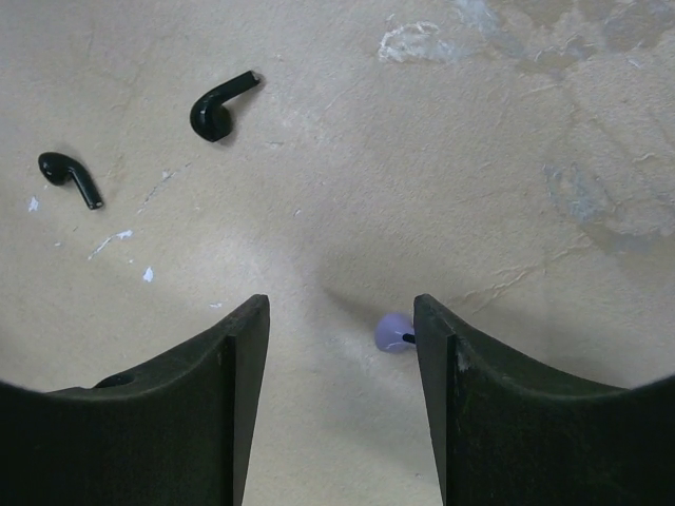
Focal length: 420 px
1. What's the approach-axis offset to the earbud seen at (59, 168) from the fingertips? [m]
0.066
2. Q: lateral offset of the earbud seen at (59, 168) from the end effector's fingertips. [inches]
left 5.0
